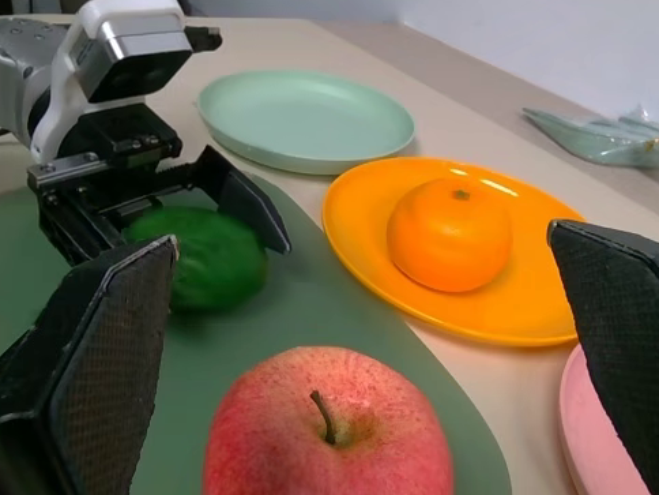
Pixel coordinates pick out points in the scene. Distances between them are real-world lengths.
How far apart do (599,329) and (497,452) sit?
0.570 ft

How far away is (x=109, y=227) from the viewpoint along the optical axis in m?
0.24

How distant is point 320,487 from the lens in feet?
0.47

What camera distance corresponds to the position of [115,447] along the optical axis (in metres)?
0.07

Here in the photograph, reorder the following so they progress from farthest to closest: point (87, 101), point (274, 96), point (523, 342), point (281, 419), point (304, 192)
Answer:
point (274, 96), point (304, 192), point (523, 342), point (87, 101), point (281, 419)

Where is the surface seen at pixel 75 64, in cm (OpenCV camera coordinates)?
(-11.1, -8.0, 22.7)

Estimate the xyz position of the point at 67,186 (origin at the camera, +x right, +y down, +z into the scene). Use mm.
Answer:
(-119, -28, 238)

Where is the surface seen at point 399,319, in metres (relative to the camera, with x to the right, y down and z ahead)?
(0.038, 0.039, 0.298)

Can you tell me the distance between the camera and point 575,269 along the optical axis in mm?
94

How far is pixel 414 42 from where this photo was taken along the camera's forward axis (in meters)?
0.82

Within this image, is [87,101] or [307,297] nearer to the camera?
[87,101]

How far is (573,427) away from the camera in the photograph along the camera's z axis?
25.2 centimetres

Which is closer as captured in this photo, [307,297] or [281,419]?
[281,419]

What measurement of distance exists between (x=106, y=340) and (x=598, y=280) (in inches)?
2.93

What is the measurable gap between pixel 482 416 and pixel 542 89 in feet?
1.96

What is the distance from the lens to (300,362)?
0.18 metres

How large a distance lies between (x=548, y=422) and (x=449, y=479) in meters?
0.12

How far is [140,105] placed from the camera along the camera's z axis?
0.27 metres

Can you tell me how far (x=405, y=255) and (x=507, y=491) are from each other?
139 millimetres

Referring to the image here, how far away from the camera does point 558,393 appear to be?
26.4 cm

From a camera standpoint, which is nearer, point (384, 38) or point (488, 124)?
point (488, 124)

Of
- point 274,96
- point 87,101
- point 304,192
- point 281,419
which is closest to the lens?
point 281,419

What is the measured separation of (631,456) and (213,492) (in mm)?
114
